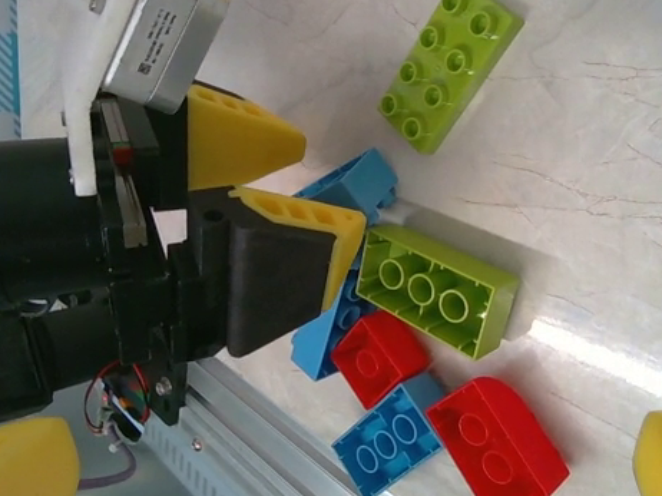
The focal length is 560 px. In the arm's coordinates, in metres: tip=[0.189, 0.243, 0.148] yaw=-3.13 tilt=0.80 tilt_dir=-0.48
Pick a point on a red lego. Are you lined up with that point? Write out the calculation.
Red lego: at (499, 445)
Spot straight below the gripper: (624, 295)
Error right in the picture ≈ -0.037 m
Error up in the picture ≈ -0.061 m
Picture right, in the arm's axes = (cos(yaw), sin(yaw)) = (cos(-3.13), sin(-3.13)) = (-1.000, -0.012)
Picture up, in the arm's axes = (-sin(yaw), cos(yaw)) = (0.012, -1.000)
Move = error right × picture right + error up × picture up = -0.037 × (-1.000, -0.012) + (-0.061) × (0.012, -1.000) = (0.036, 0.061) m
Target = tip + move = (0.189, 0.243) + (0.036, 0.061) = (0.225, 0.304) m
Length of the move = √(0.036² + 0.061²) = 0.071 m
Lined up (within 0.02 m)? 0.071 ≥ 0.02, so no
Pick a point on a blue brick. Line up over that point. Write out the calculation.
Blue brick: at (390, 440)
Spot straight below the gripper: (624, 295)
Error right in the picture ≈ -0.094 m
Error up in the picture ≈ -0.080 m
Picture right, in the arm's axes = (cos(yaw), sin(yaw)) = (cos(-3.13), sin(-3.13)) = (-1.000, -0.012)
Picture up, in the arm's axes = (-sin(yaw), cos(yaw)) = (0.012, -1.000)
Move = error right × picture right + error up × picture up = -0.094 × (-1.000, -0.012) + (-0.080) × (0.012, -1.000) = (0.093, 0.081) m
Target = tip + move = (0.189, 0.243) + (0.093, 0.081) = (0.282, 0.324) m
Length of the move = √(0.093² + 0.081²) = 0.123 m
Lined up before the move (within 0.02 m)? 0.123 ≥ 0.02, so no
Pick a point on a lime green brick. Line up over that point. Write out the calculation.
Lime green brick: at (432, 285)
Spot straight below the gripper: (624, 295)
Error right in the picture ≈ -0.066 m
Error up in the picture ≈ -0.002 m
Picture right, in the arm's axes = (cos(yaw), sin(yaw)) = (cos(-3.13), sin(-3.13)) = (-1.000, -0.012)
Picture up, in the arm's axes = (-sin(yaw), cos(yaw)) = (0.012, -1.000)
Move = error right × picture right + error up × picture up = -0.066 × (-1.000, -0.012) + (-0.002) × (0.012, -1.000) = (0.066, 0.003) m
Target = tip + move = (0.189, 0.243) + (0.066, 0.003) = (0.255, 0.246) m
Length of the move = √(0.066² + 0.003²) = 0.066 m
Lined up before the move (within 0.02 m)? 0.066 ≥ 0.02, so no
